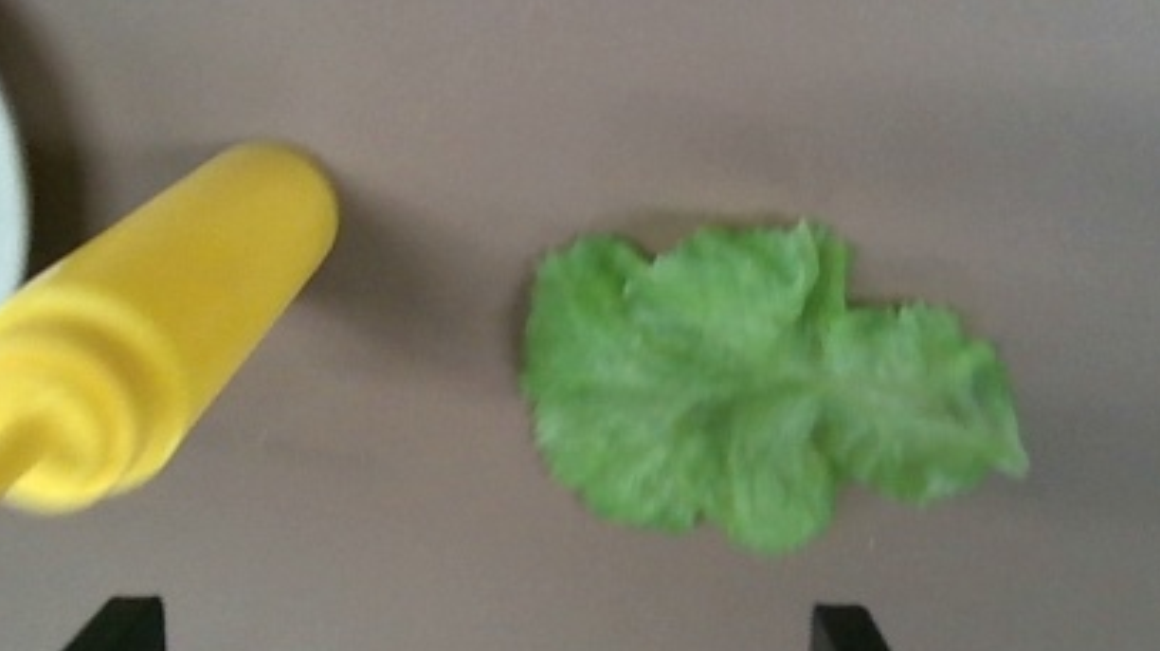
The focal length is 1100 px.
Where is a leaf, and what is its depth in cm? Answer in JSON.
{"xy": [763, 388], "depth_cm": 35.5}
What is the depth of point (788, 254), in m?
0.33
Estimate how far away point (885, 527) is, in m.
0.38
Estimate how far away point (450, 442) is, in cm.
38.1
